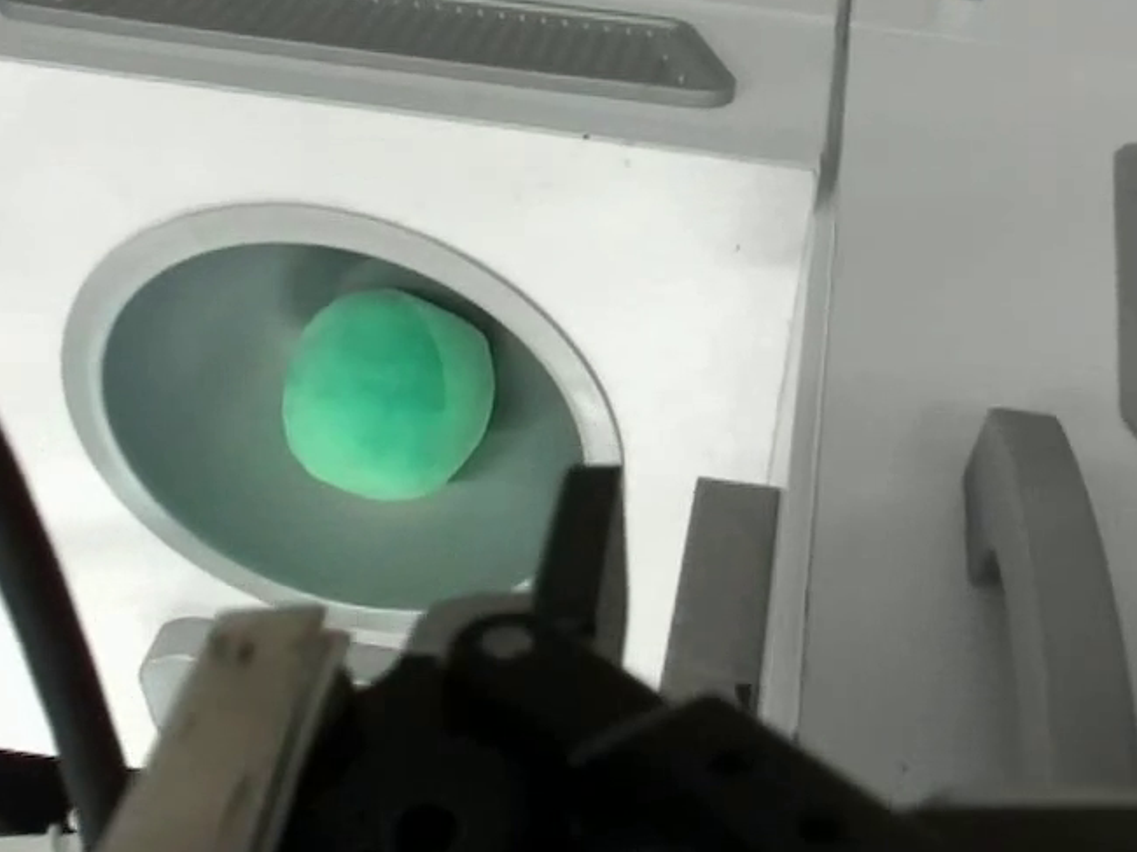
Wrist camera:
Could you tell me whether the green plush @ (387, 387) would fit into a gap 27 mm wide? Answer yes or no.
no
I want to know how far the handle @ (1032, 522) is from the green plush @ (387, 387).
The 3D distance between the handle @ (1032, 522) and the green plush @ (387, 387) comes to 24 cm.
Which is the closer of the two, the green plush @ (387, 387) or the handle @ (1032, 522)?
Of the green plush @ (387, 387) and the handle @ (1032, 522), the lower depth value goes to the handle.
